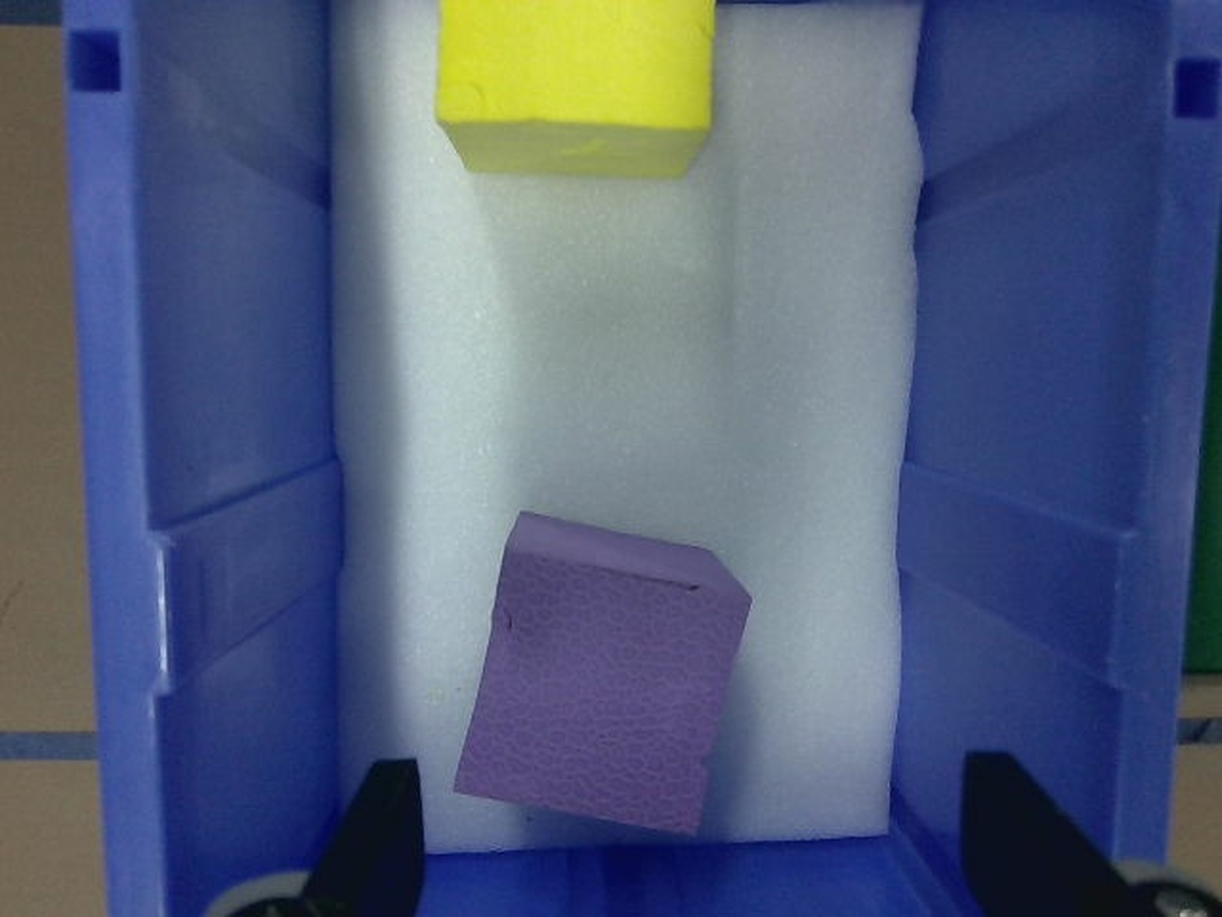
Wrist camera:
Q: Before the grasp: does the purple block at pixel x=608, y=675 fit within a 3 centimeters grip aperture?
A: No
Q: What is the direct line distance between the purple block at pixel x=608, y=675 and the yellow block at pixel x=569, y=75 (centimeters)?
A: About 13.9 centimeters
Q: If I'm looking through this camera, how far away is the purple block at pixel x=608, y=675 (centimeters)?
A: About 21.3 centimeters
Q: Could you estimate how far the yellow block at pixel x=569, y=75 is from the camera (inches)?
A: About 7.8 inches
